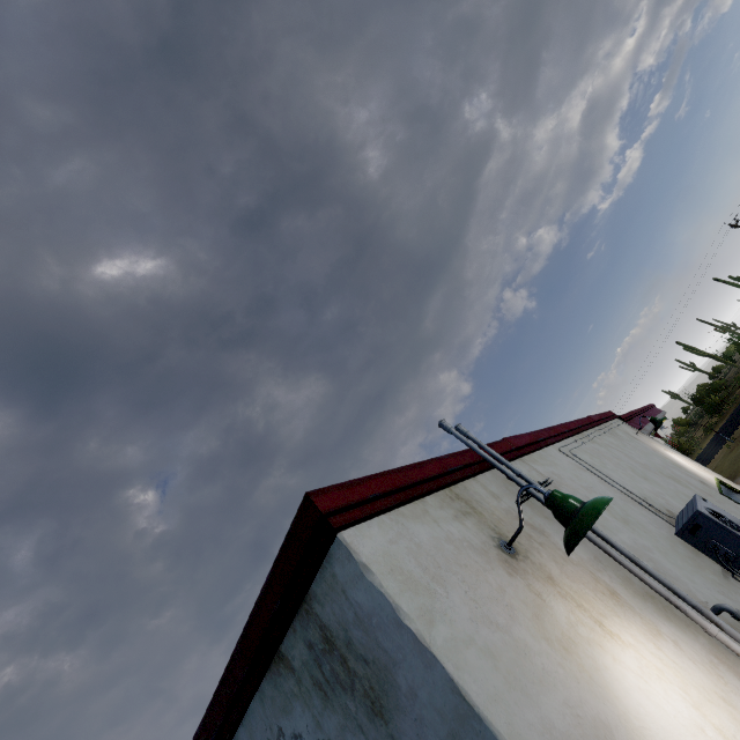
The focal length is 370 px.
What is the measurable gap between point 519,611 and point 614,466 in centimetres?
464

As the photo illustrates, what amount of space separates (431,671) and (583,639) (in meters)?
1.06

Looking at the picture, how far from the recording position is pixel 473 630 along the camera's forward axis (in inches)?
72.7

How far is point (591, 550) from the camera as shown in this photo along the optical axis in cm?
306

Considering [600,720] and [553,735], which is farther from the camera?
[600,720]

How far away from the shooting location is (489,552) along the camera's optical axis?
2475mm

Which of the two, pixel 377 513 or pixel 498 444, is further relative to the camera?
pixel 498 444

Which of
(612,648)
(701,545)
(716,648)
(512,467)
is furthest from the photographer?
(701,545)

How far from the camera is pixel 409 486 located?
2.65m

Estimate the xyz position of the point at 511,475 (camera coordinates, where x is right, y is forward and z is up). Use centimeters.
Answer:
(132, 345, -99)

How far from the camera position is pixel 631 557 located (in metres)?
3.01

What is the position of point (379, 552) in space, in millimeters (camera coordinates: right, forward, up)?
(55, 2059, -1013)

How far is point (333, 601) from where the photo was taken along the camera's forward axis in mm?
2057

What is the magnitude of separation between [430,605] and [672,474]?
734 centimetres

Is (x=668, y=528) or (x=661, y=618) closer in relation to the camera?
(x=661, y=618)

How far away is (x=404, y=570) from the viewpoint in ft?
6.60

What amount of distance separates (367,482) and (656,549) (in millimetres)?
3203

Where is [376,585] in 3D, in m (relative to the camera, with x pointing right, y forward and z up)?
(0.03, 1.87, -1.09)

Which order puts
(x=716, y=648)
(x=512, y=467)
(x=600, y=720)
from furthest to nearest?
(x=512, y=467), (x=716, y=648), (x=600, y=720)

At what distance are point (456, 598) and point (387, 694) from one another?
21.5 inches

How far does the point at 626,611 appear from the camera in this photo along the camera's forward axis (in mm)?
2518

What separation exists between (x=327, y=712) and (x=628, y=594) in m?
2.24

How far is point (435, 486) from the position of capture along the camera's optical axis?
284cm
